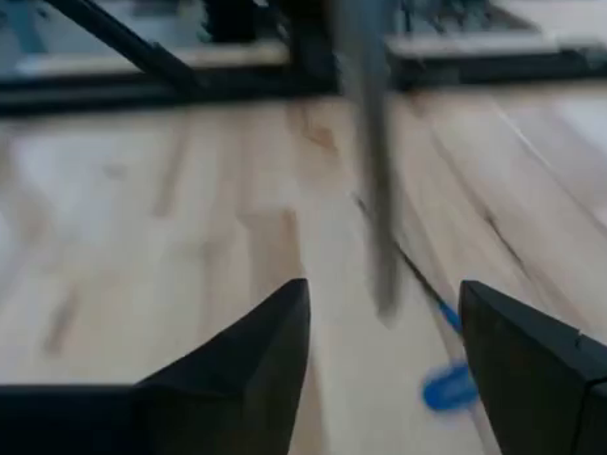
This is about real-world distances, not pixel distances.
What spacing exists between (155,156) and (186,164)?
3.5 cm

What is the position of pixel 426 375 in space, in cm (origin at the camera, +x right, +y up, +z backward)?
(6.3, -7.6, -21.1)

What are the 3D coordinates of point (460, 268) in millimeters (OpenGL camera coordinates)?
(103, -27, -267)

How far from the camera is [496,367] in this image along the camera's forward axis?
0.080 m

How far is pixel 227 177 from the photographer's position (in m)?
0.364

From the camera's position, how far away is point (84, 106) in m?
0.479

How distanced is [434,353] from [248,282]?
12.0 cm

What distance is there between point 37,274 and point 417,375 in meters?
0.245

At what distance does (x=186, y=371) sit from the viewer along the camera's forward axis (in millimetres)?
63

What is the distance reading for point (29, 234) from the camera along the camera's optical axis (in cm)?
32.2

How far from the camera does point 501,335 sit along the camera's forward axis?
0.077 metres

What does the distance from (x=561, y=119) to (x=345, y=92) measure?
23.6 cm

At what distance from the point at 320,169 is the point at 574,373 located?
318 mm

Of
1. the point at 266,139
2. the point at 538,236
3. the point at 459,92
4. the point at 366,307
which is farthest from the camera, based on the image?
the point at 459,92

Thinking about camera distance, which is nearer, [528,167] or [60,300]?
[60,300]

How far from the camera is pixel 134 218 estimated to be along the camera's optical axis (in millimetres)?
328

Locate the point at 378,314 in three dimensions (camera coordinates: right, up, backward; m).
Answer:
(0.044, -0.050, -0.243)

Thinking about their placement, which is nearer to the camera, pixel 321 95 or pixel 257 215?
pixel 257 215

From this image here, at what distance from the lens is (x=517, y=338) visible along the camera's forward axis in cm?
7.1

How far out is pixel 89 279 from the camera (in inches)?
11.08

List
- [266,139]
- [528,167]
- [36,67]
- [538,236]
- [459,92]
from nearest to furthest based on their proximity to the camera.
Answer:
[538,236] → [528,167] → [266,139] → [459,92] → [36,67]

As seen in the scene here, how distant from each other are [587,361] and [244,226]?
269 mm

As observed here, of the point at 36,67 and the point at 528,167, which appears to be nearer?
the point at 528,167
